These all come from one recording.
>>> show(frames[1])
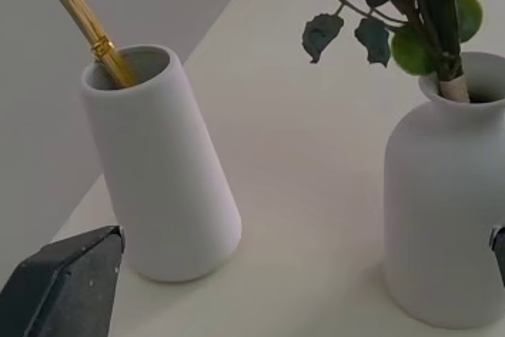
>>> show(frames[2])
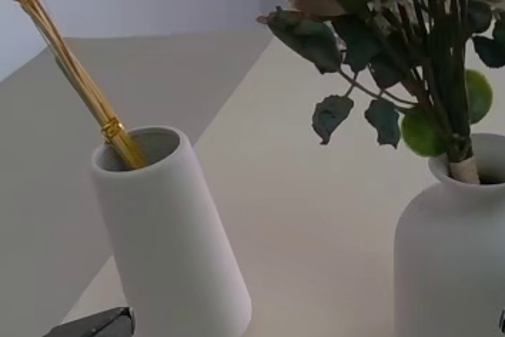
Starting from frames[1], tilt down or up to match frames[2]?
Up.
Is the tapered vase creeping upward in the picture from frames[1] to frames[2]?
No.
